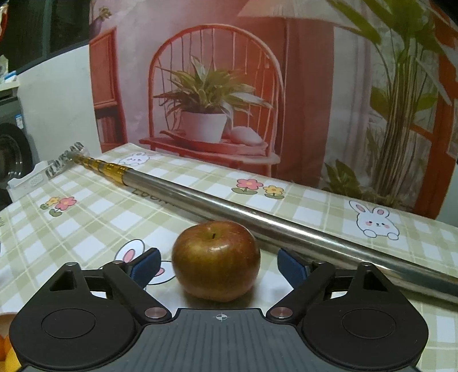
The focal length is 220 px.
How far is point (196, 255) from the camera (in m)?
0.14
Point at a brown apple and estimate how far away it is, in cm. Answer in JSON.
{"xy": [215, 256], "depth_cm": 13.5}
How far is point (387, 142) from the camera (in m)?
0.37
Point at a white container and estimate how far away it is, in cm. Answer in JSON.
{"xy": [199, 127], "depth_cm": 57.6}
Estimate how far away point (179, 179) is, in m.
0.35
